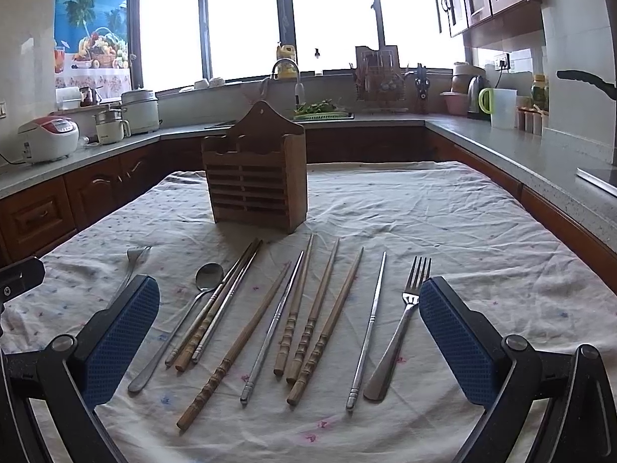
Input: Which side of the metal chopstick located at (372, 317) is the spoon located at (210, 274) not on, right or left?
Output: right
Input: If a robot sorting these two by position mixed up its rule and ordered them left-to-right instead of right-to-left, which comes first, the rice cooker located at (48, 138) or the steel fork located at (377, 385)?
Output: the rice cooker
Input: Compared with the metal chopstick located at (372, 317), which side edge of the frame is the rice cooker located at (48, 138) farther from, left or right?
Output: right
